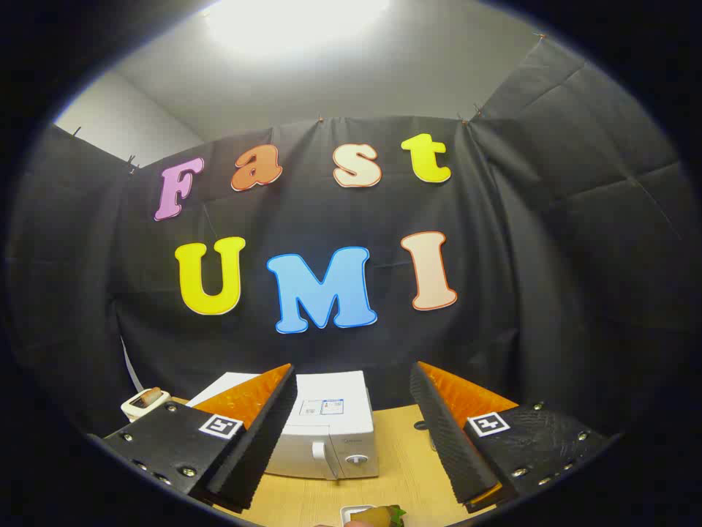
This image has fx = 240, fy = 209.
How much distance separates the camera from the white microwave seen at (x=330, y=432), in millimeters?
Around 300 mm.

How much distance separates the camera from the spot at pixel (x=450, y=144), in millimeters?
Around 873 mm.

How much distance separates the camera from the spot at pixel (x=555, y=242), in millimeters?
Around 544 mm.

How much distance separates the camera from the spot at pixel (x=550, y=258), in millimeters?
Around 555 mm.

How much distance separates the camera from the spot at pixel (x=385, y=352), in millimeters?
Around 737 mm.

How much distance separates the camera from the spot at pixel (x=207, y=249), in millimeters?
Around 786 mm.

